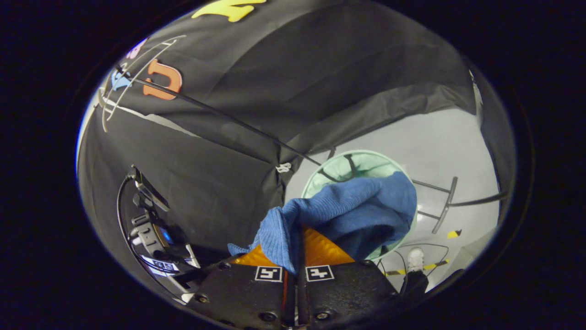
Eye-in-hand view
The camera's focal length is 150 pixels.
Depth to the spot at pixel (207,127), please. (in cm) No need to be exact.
78 cm
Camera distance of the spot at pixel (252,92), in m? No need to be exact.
0.58 m
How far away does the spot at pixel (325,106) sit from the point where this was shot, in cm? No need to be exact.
70 cm
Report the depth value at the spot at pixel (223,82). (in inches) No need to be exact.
20 in
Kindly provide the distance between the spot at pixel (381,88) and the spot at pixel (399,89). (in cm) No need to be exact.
11 cm
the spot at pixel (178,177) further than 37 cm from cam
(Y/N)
Y
